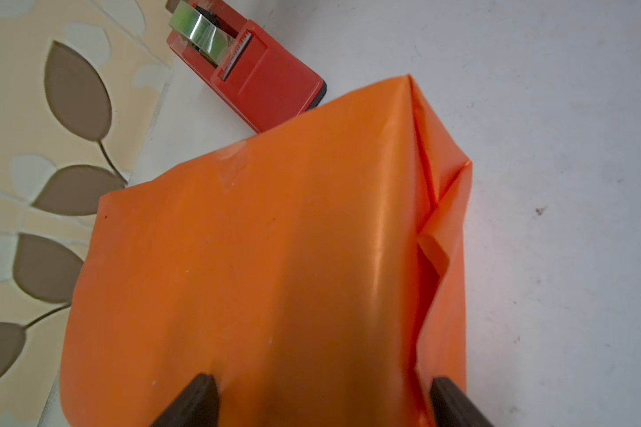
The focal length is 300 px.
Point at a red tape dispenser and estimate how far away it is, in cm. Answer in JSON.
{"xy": [269, 87], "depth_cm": 20.2}
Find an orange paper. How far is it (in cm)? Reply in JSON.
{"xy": [274, 266], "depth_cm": 9.8}
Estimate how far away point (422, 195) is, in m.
0.090
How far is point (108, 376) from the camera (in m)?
0.152
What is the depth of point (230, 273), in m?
0.111
